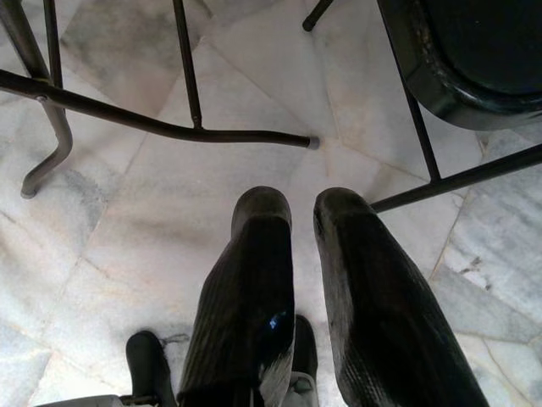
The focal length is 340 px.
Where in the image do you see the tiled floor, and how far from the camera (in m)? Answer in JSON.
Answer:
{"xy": [246, 161], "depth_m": 0.690}

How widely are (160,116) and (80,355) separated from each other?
1.660ft

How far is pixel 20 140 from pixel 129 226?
33.2 cm

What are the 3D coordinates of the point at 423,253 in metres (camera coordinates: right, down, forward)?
(0.293, 0.099, 0.646)

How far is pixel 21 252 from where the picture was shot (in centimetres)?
70.7

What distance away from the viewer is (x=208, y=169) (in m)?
0.693

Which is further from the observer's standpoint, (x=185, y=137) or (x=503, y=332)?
(x=503, y=332)

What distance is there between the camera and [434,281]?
64.0 centimetres

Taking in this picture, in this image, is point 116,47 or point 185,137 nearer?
point 185,137

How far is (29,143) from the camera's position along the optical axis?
0.745m

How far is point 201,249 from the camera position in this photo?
66.8 centimetres

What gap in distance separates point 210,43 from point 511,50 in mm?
631

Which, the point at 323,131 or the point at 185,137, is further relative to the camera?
the point at 323,131

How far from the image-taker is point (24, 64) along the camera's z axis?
14.83 inches

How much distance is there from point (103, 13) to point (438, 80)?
0.815 m

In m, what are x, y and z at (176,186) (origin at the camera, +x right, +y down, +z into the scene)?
(-0.191, -0.030, 0.693)

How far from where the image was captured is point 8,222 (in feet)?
2.364

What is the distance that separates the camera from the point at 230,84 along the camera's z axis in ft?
2.385
